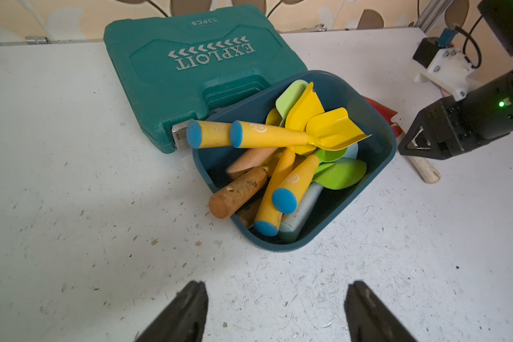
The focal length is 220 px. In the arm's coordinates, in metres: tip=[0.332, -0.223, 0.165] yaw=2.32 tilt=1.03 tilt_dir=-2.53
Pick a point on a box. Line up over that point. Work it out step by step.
Box: pixel (337, 94)
Spot straight below the gripper: (245, 302)
Error right in the image ≈ 0.119 m
Error up in the image ≈ 0.261 m
Image right, in the arm's axes = (cos(yaw), sin(yaw)) = (cos(2.32), sin(2.32)) = (-0.681, 0.732)
Image up, in the arm's axes = (-sin(yaw), cos(yaw)) = (-0.732, -0.681)
Move = error right × image right + error up × image up = 0.119 × (-0.681, 0.732) + 0.261 × (-0.732, -0.681) = (-0.272, -0.091) m
New position = tip + move = (0.332, -0.223) + (-0.272, -0.091) = (0.060, -0.314) m
Length of the move = √((-0.272)² + (-0.091)²) = 0.287 m
Lined up already (within 0.02 m)? 0.287 ≥ 0.02, so no
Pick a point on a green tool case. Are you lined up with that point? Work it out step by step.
Green tool case: pixel (191, 63)
Spot straight below the gripper: (245, 302)
Error right in the image ≈ -0.096 m
Error up in the image ≈ 0.257 m
Image right, in the arm's axes = (cos(yaw), sin(yaw)) = (cos(2.32), sin(2.32)) = (-0.681, 0.732)
Image up, in the arm's axes = (-sin(yaw), cos(yaw)) = (-0.732, -0.681)
Move = error right × image right + error up × image up = -0.096 × (-0.681, 0.732) + 0.257 × (-0.732, -0.681) = (-0.123, -0.245) m
New position = tip + move = (0.332, -0.223) + (-0.123, -0.245) = (0.209, -0.468) m
Length of the move = √((-0.123)² + (-0.245)²) = 0.274 m
Lined up (within 0.02 m)? 0.274 ≥ 0.02, so no
